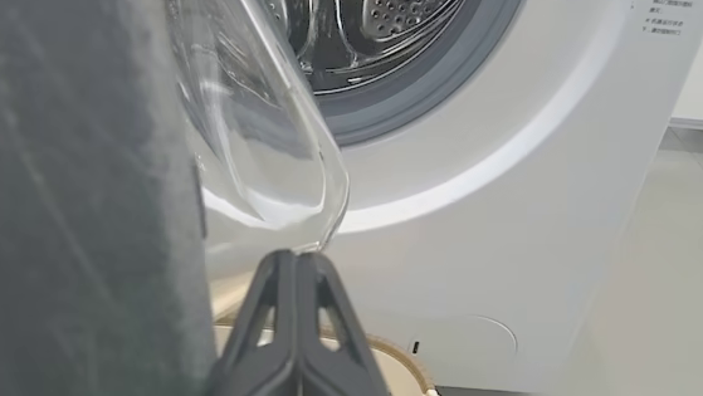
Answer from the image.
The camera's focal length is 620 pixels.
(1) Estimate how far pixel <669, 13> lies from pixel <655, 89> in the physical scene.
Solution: Pixel <669, 13> lies at a distance from pixel <655, 89> of about 6 centimetres.
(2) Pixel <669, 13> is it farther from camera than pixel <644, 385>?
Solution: no
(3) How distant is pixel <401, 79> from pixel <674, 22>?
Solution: The distance from pixel <674, 22> to pixel <401, 79> is 19 centimetres.
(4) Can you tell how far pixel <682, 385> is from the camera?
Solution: Looking through the camera, pixel <682, 385> is about 75 centimetres away.
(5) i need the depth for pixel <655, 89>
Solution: The photo places pixel <655, 89> at a depth of 48 centimetres.
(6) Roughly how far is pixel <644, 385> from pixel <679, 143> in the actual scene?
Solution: The estimated distance from pixel <679, 143> to pixel <644, 385> is 69 centimetres.
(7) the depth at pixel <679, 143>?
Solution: The distance between the camera and pixel <679, 143> comes out to 127 centimetres.
